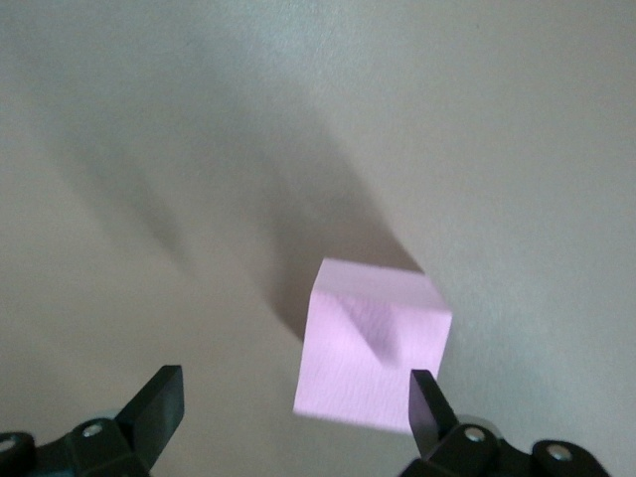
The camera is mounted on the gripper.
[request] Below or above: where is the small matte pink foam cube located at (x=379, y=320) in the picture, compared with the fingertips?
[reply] above
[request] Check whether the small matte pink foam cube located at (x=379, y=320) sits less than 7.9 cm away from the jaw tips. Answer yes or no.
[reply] yes
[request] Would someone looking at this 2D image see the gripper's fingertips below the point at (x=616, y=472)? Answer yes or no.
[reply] no
